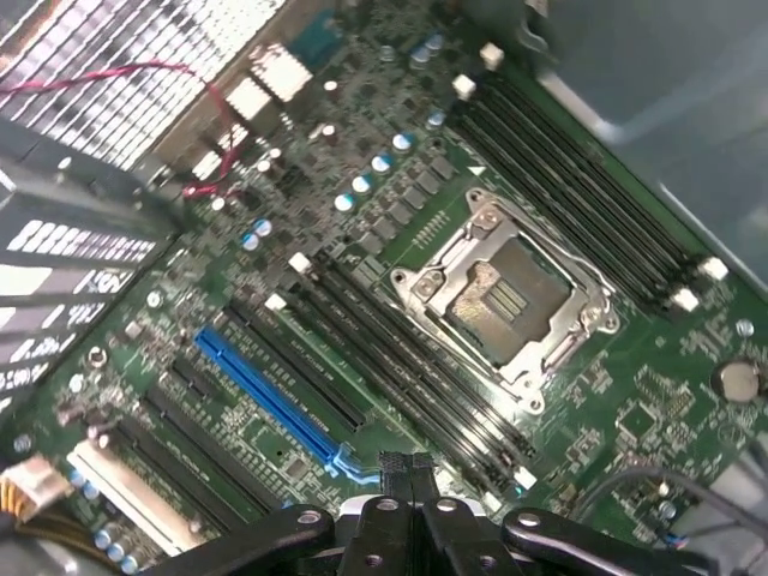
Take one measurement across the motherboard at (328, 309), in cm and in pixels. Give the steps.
Actual size ≈ 25.5 cm
Opposite edges: (183, 202), (578, 495)
Apparent size = √((578 - 183)² + (495 - 202)²) = 492 px
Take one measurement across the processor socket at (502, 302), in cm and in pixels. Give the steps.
Actual size ≈ 7.6 cm
Opposite edges: (459, 356), (553, 239)
Apparent size = √((553 - 459)² + (356 - 239)²) = 150 px
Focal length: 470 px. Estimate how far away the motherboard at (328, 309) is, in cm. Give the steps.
Depth = focal length · actual size / apparent size = 470 · 25.5 / 492 = 24.4 cm
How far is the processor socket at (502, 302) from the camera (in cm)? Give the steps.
Depth = focal length · actual size / apparent size = 470 · 7.6 / 150 = 23.8 cm
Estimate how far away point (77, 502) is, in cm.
24.3
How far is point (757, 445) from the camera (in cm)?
24.7
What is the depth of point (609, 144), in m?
0.24
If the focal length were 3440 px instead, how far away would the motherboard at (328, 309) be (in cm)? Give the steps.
Depth = focal length · actual size / apparent size = 3440 · 25.5 / 492 = 178.3 cm
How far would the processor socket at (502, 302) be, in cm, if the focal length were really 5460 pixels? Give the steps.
Depth = focal length · actual size / apparent size = 5460 · 7.6 / 150 = 276.6 cm
